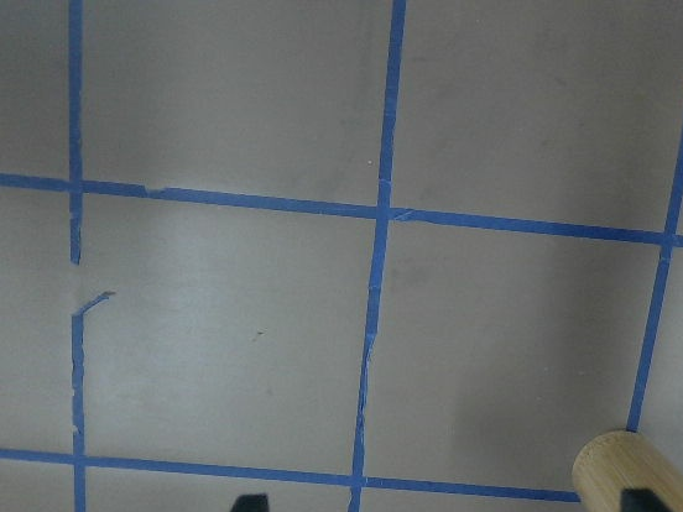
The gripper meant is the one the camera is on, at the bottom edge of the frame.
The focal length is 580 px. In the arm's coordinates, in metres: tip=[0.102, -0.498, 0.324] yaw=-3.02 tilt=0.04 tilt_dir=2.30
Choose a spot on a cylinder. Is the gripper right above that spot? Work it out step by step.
Cylinder: at (624, 468)
Going straight down, the gripper lands at: (405, 310)
Gap right in the picture ≈ 0.168 m
Gap up in the picture ≈ -0.123 m
Picture right, in the arm's axes = (cos(yaw), sin(yaw)) = (cos(-3.02), sin(-3.02)) = (-0.993, -0.121)
Picture up, in the arm's axes = (-sin(yaw), cos(yaw)) = (0.121, -0.993)
Move = gap right × picture right + gap up × picture up = 0.168 × (-0.993, -0.121) + (-0.123) × (0.121, -0.993) = (-0.182, 0.102) m
Goal = tip + move = (0.102, -0.498) + (-0.182, 0.102) = (-0.080, -0.396) m
Distance to move = √((-0.182)² + 0.102²) = 0.209 m
Lined up (within 0.02 m)? 0.209 ≥ 0.02, so no
